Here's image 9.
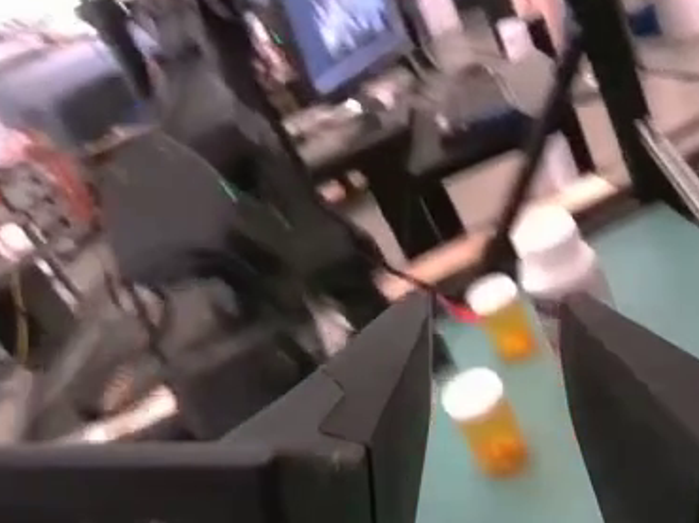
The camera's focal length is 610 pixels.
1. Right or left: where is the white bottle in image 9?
Right.
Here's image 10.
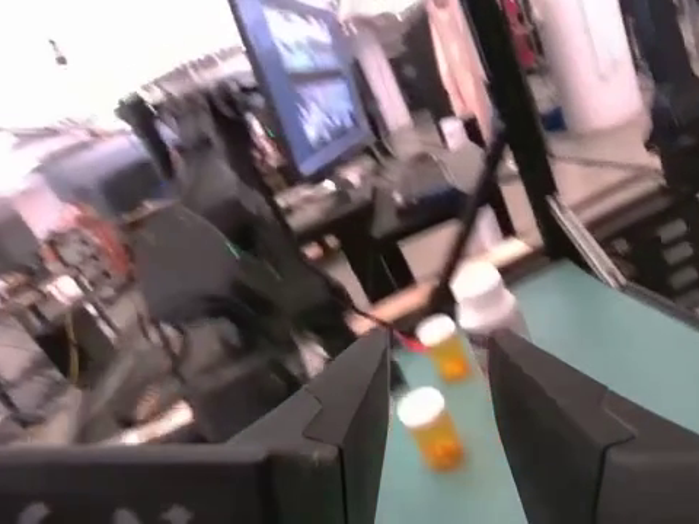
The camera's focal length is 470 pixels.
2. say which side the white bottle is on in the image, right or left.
Right.
